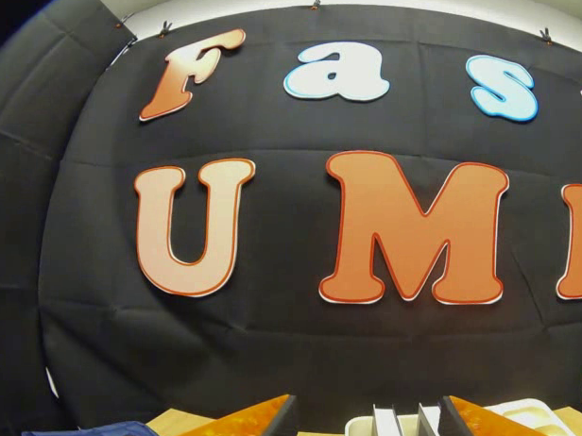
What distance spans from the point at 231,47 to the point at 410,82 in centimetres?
49.8

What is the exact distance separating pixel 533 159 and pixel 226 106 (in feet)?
2.312

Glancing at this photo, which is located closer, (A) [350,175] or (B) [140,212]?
(A) [350,175]

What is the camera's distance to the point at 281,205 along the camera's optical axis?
0.587m

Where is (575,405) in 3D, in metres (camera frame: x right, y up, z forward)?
(0.726, -0.555, 0.370)

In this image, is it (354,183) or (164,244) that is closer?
(354,183)

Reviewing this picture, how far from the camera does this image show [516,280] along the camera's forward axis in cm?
46.5

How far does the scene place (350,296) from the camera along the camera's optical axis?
53.7cm

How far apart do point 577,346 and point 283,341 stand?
0.707 meters

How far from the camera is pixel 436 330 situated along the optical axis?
1.645ft

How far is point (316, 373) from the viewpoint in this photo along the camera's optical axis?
0.553 metres

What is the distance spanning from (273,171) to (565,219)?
0.637 metres

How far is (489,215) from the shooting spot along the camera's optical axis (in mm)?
487

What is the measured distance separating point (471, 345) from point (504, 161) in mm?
452

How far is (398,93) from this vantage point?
590mm

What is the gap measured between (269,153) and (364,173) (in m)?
0.198

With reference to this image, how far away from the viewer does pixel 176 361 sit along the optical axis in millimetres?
635

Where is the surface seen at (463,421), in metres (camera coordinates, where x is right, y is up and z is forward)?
(0.065, -0.093, 0.080)

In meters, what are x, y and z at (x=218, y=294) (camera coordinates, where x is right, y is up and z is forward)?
(-0.157, -0.175, 0.606)

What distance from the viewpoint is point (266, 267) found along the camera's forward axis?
0.582 meters
